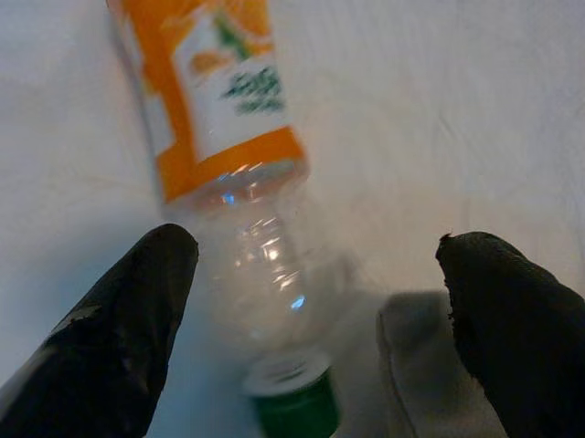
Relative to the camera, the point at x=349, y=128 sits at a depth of 0.210 m.
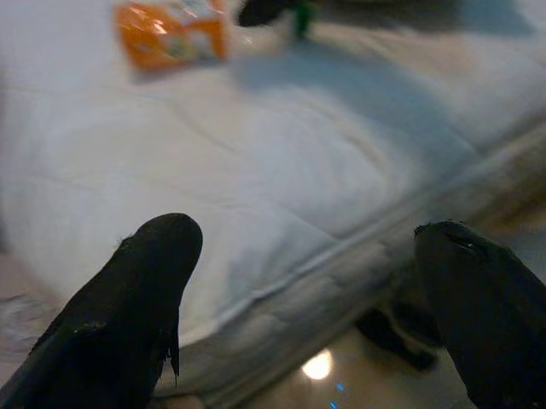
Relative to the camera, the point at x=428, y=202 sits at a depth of 0.365 m.
